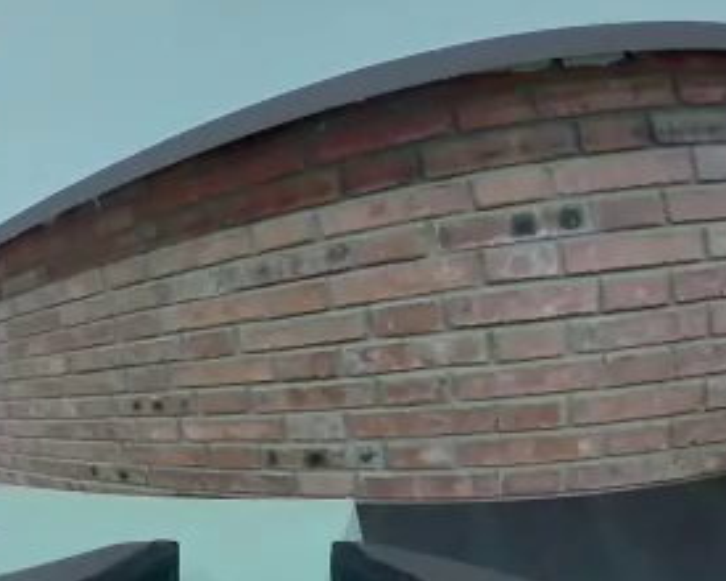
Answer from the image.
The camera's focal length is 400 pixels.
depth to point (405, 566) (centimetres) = 8.2
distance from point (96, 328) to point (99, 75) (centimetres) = 52.8
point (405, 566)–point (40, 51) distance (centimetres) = 96.1
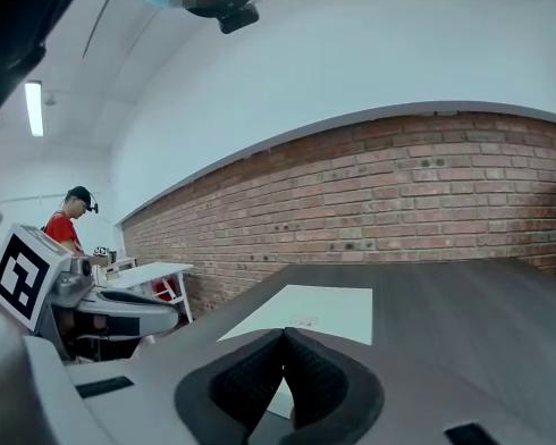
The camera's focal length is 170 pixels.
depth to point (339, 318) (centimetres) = 27.3
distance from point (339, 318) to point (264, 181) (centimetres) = 87.6
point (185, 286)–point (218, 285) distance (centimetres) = 57.4
